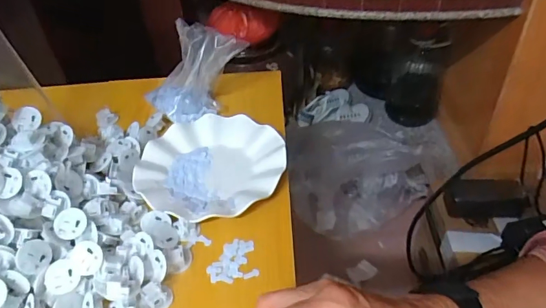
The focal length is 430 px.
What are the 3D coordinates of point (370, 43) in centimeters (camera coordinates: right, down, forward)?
(29.6, -33.5, 130.7)

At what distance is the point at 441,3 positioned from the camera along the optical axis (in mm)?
851

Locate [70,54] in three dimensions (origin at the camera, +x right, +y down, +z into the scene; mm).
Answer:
(-553, -270, 1163)

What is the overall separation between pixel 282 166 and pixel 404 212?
66.8cm

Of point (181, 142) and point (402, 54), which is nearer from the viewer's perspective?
point (181, 142)

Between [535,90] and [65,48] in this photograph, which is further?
[65,48]

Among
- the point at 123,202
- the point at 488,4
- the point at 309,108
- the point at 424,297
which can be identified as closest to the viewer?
the point at 424,297

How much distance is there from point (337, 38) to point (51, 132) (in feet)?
3.123

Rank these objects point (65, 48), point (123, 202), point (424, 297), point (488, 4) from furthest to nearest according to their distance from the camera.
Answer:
point (65, 48), point (488, 4), point (123, 202), point (424, 297)

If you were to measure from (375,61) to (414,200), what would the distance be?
483 mm

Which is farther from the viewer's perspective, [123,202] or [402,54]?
[402,54]

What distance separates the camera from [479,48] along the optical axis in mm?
1039

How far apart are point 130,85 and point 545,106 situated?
89.3cm

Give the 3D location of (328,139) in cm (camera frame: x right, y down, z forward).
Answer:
(13.4, -3.5, 103.8)

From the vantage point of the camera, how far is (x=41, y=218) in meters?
0.457

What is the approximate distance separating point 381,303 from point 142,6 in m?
1.075

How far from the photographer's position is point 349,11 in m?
0.886

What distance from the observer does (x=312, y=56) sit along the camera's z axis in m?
1.314

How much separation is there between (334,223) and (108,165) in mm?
743

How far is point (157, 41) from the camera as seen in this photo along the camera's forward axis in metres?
1.238

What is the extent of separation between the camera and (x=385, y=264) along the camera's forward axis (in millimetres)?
1055

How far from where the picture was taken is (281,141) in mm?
557

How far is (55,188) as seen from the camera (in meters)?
0.473
